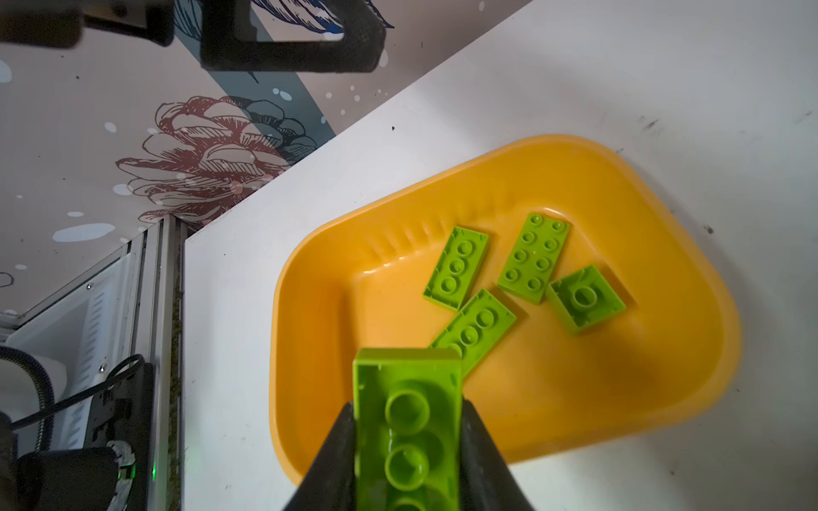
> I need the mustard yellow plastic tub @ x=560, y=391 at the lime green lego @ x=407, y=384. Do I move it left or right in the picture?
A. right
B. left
B.
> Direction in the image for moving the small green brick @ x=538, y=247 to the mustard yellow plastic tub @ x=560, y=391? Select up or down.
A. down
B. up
A.
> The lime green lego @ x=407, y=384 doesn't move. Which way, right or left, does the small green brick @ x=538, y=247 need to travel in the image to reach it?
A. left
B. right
A.
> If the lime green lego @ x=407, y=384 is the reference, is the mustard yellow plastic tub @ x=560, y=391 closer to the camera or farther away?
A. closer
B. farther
B.
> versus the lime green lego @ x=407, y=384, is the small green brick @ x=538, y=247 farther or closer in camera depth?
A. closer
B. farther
B.
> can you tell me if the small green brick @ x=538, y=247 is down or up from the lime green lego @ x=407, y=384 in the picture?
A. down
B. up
B.
